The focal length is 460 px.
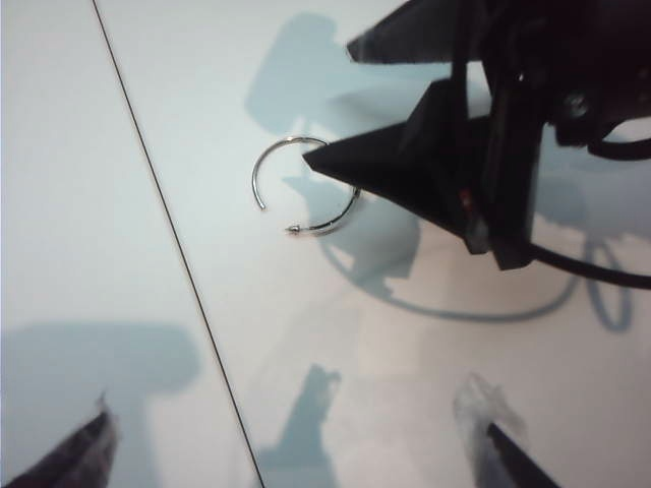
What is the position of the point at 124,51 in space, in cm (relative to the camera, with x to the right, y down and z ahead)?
(-10.9, -10.1, 24.2)

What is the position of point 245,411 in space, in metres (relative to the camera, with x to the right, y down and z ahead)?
(-0.039, 0.073, 0.203)

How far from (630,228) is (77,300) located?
0.958ft

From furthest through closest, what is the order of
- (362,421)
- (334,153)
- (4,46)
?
(4,46) > (362,421) > (334,153)

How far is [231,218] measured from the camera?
0.23 meters

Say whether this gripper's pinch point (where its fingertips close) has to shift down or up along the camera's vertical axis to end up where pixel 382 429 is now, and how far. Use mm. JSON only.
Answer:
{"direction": "down", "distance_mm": 46}

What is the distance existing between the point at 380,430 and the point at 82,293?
0.15 meters

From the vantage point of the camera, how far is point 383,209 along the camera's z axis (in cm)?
24.3

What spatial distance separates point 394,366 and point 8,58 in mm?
243

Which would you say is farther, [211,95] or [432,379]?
[211,95]

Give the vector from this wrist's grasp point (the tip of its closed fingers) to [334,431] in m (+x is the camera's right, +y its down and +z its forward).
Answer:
(0.009, 0.045, 0.112)

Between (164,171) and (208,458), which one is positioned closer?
(208,458)

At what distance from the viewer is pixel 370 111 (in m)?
0.26

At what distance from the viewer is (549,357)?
0.771 ft

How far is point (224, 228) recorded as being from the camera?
0.737ft

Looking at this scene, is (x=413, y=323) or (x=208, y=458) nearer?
(x=208, y=458)

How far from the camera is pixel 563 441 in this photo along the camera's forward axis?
22.4cm

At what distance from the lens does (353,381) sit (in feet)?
0.70

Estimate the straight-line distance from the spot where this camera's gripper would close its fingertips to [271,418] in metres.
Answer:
0.12

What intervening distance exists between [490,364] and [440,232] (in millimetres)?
71

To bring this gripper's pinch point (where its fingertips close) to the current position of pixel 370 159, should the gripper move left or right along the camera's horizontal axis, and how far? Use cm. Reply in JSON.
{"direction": "right", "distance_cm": 2.3}

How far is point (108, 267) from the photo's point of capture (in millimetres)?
209

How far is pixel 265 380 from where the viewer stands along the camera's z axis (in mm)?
208

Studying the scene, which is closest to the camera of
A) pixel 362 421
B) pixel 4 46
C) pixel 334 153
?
pixel 334 153

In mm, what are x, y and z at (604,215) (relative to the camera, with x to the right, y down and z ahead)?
(156, -17, 267)

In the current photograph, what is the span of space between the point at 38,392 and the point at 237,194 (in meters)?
0.12

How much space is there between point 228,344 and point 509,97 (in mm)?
152
